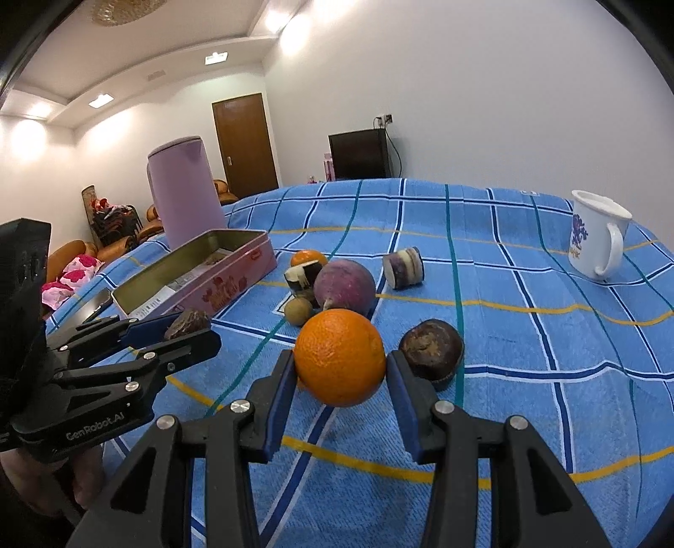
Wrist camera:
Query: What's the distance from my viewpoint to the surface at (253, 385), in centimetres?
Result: About 9.0 centimeters.
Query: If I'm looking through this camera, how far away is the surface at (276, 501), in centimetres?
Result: The surface at (276, 501) sits about 9.9 centimeters away.
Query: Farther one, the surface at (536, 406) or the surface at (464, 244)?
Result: The surface at (464, 244), by depth.
